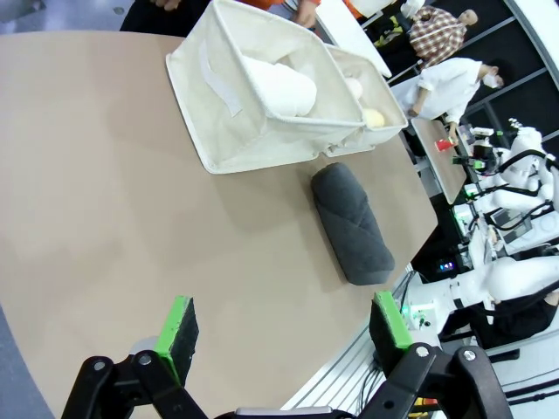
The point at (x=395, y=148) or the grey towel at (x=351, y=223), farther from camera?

My answer is the point at (x=395, y=148).

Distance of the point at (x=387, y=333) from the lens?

Roughly 111 millimeters from the viewpoint.

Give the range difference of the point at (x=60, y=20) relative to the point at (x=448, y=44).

Depth difference is -1475 millimeters.

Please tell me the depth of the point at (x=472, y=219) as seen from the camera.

1828 millimeters.

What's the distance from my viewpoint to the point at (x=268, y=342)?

It's roughly 392 millimeters from the lens.

